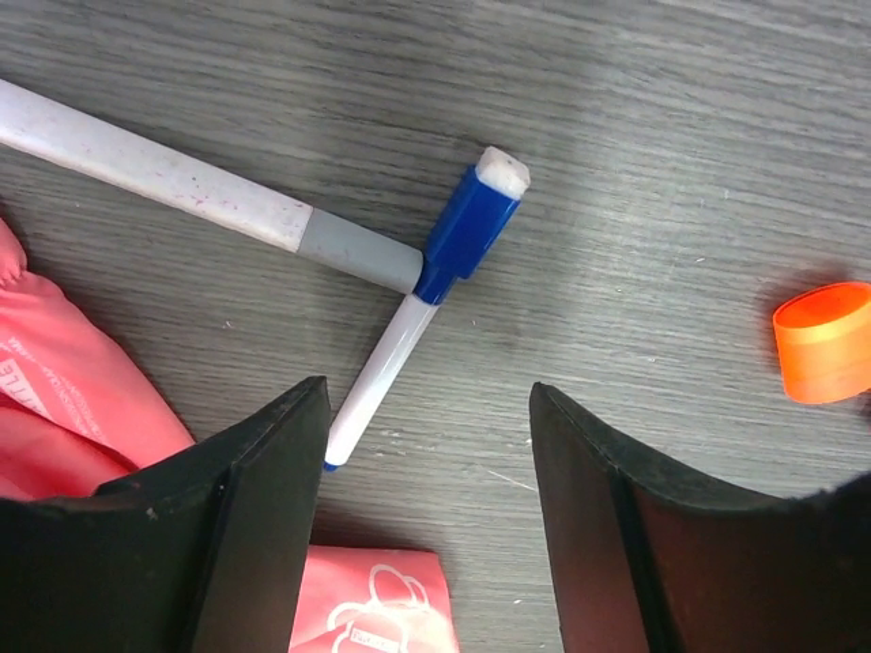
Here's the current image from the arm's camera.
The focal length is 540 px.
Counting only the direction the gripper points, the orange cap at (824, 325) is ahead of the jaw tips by 0.4 in.
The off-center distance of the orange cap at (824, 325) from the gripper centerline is 4.3 in right.
